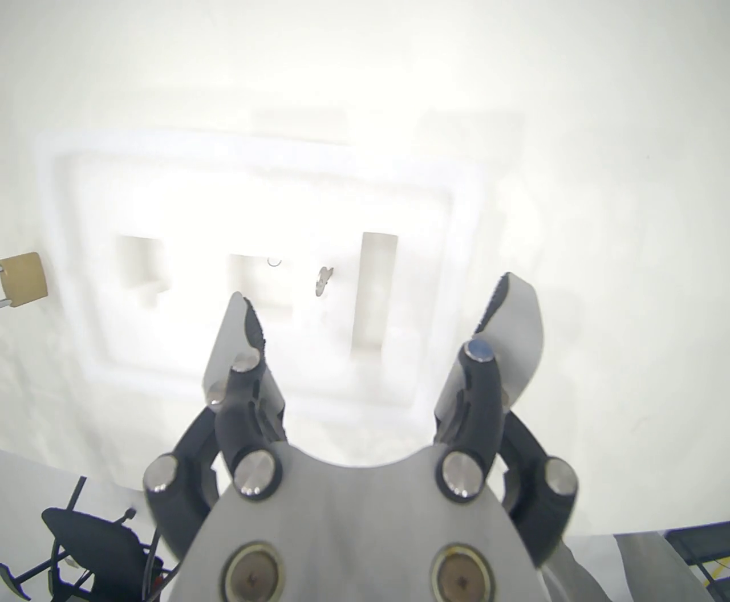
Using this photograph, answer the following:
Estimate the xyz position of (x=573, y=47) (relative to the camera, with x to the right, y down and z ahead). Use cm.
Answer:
(13.6, -15.9, 16.4)

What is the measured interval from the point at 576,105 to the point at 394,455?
0.335 m

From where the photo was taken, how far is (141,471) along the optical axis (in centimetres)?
32.4

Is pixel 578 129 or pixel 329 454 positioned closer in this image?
pixel 578 129

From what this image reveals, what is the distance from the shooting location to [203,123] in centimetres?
19.2

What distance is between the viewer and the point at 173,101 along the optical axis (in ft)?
0.617

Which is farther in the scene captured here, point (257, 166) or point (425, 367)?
point (425, 367)

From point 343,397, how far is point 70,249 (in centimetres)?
23.6

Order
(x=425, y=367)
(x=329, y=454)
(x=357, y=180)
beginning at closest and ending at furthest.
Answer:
(x=357, y=180) < (x=425, y=367) < (x=329, y=454)

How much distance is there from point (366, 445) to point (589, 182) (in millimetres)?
300

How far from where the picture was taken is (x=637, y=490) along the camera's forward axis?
27.8cm

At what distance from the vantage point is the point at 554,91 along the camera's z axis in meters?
0.173

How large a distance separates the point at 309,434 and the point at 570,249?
0.953ft

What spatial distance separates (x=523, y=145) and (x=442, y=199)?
8.1 centimetres

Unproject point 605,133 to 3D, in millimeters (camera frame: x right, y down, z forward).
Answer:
(167, -108, 178)

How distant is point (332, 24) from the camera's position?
17.0 centimetres

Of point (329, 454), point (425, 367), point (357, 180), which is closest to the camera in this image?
point (357, 180)

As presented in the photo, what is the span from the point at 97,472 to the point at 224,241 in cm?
41.8

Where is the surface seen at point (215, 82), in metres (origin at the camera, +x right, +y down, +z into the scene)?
(-0.106, -0.146, 0.184)

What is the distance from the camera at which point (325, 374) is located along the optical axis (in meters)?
0.213

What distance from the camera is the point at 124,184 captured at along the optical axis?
176 mm

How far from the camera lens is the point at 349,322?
198 millimetres

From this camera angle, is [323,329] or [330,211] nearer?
[330,211]
